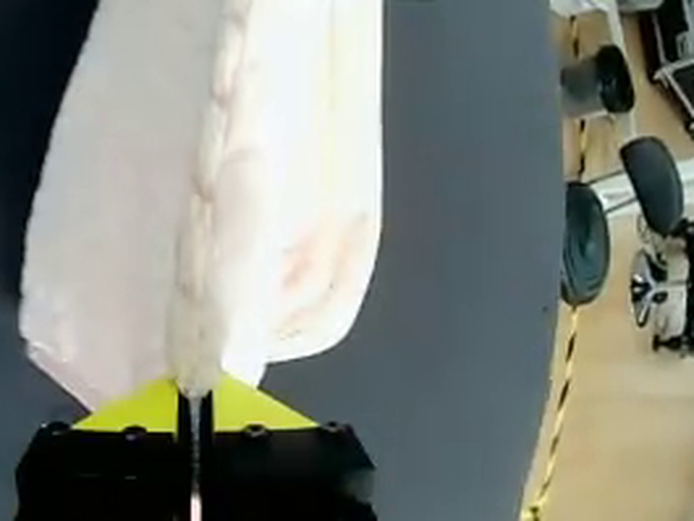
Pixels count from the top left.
Query: i need the depth for the spot at (x=433, y=310)
Report lengths in cm. Just the number.
Result: 39.4
Query: i need the depth for the spot at (x=553, y=111)
Report lengths in cm. Just the number.
Result: 52.0
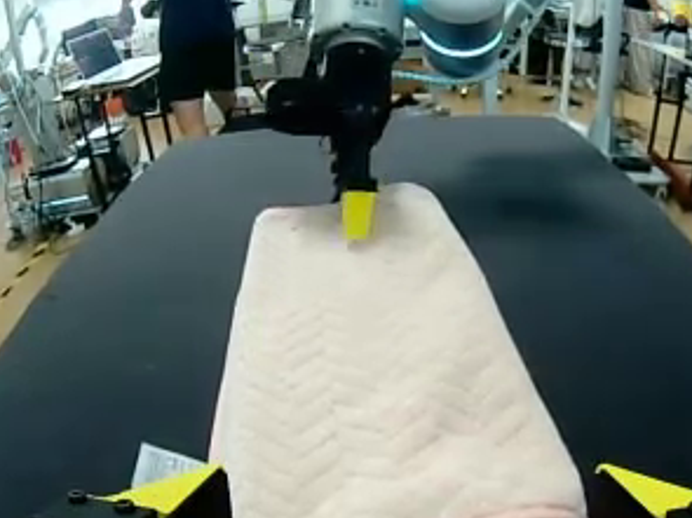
Query: i need the depth for the spot at (x=36, y=36)
Report lengths in cm. Just the number.
Result: 247.5
Query: i need the depth for the towel near (x=388, y=385)
Report lengths in cm. Just the number.
Result: 26.7
